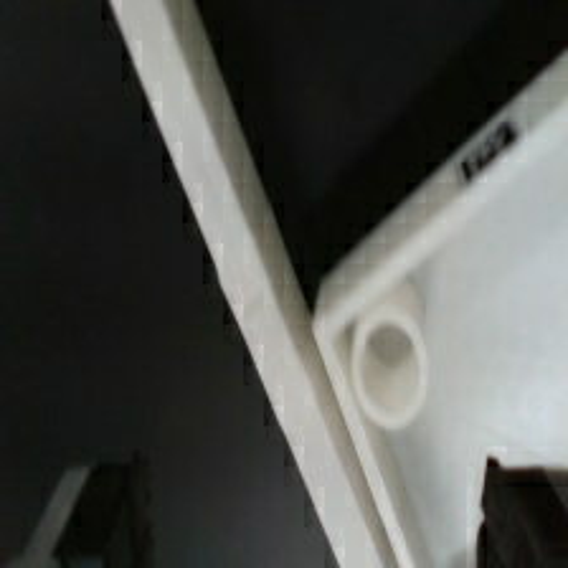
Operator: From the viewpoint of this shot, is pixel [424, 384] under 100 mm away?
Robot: No
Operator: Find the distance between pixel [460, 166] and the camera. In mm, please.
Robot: About 167 mm
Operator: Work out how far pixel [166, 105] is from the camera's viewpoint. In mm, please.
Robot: About 172 mm
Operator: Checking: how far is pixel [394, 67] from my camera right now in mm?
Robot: About 174 mm
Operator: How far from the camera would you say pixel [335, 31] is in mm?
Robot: About 177 mm
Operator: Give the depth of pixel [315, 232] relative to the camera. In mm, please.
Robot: About 198 mm
